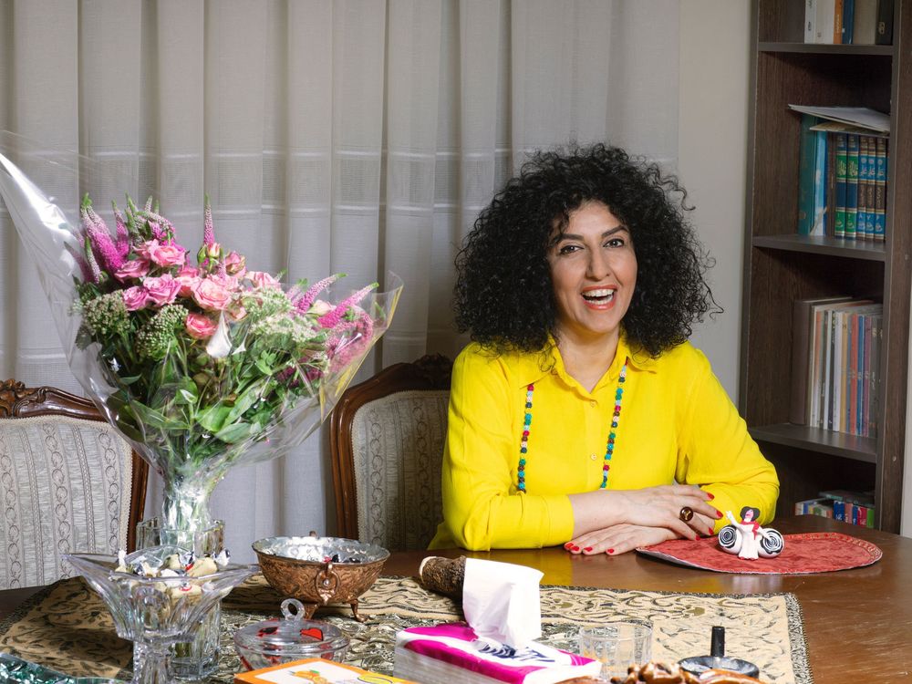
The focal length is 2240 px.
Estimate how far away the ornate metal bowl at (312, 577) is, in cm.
255.5
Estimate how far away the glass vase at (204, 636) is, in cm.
247.9
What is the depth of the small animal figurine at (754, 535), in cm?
285.2
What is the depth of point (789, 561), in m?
2.863
